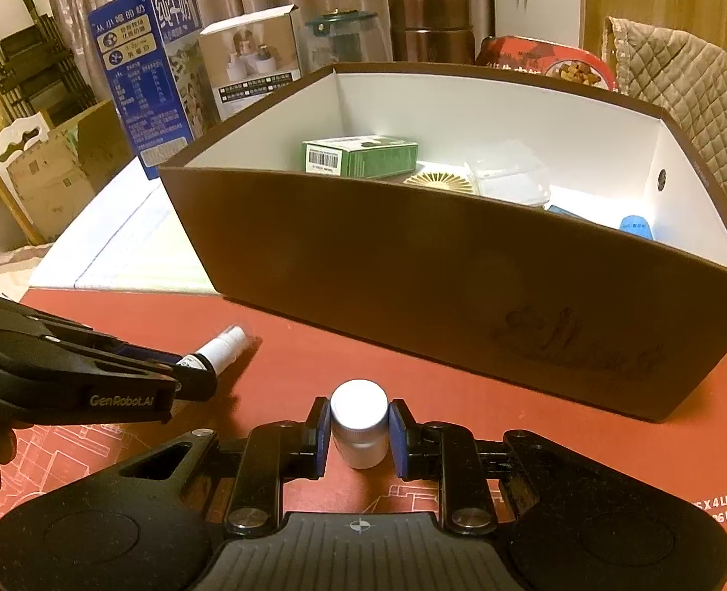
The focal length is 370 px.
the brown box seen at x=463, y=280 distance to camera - 0.170 metres
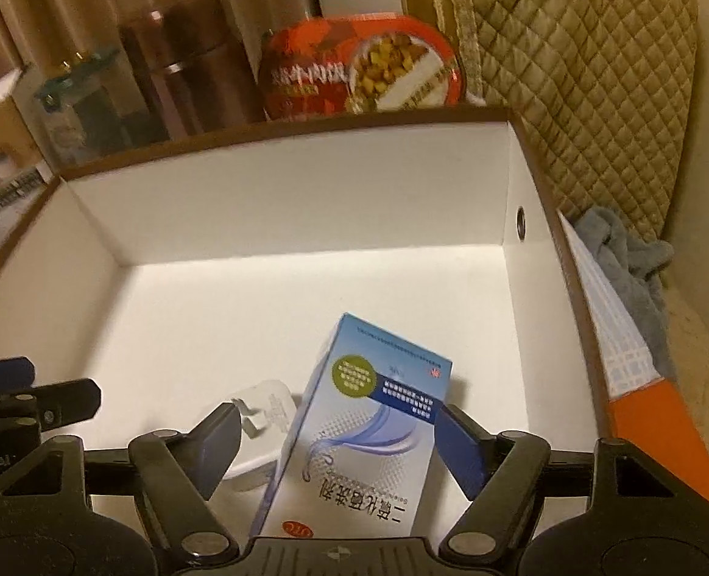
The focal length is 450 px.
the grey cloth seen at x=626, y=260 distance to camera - 0.528 metres
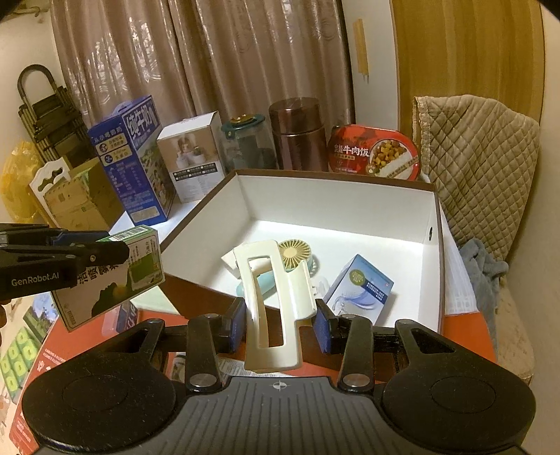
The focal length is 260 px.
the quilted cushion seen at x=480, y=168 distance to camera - 0.506 metres
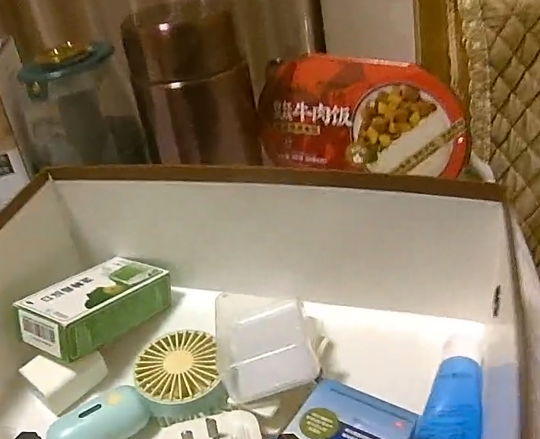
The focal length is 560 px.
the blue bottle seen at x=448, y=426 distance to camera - 0.310 metres
